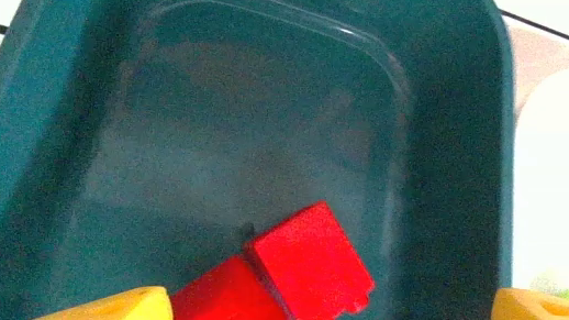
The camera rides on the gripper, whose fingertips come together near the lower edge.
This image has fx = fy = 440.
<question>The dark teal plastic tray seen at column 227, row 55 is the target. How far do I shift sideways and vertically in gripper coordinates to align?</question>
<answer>left: 47 mm, up: 22 mm</answer>
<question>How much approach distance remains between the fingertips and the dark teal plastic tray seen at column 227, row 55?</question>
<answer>131 mm</answer>
